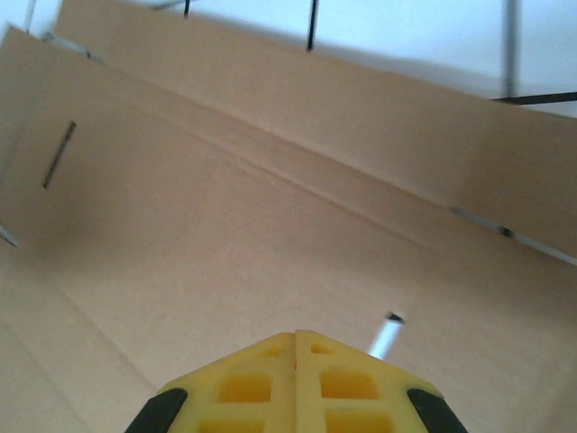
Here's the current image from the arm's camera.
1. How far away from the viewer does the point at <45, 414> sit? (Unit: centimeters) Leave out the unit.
24.1
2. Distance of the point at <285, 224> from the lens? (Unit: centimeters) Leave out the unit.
19.2
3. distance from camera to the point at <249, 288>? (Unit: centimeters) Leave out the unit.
19.4
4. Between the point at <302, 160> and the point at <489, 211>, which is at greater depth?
point at <302, 160>
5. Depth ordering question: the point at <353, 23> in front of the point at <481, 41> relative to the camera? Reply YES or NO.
NO
